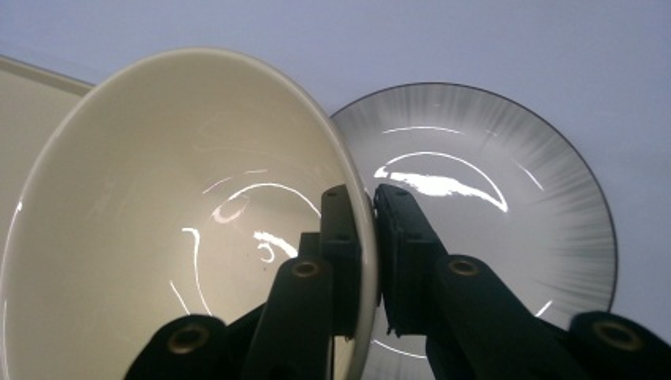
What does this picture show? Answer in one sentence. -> It shows a black two-jawed gripper grasping the edge of a cream bowl next to a grey-streaked plate.
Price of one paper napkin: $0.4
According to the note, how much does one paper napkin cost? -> $0.4
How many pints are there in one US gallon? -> 8 pints
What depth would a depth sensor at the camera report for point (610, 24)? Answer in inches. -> 9.1
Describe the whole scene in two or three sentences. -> A dark gripper is holding the rim of a glossy cream bowl between its two jaws. Beside it, a round plate with grey streaks around its edge and a dark rim rests on a pale bluish surface. Bright light reflections shine on both dishes, and part of a beige object shows at the left.
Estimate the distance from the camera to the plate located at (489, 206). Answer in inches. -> 8.5
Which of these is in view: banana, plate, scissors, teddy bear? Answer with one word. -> Plate
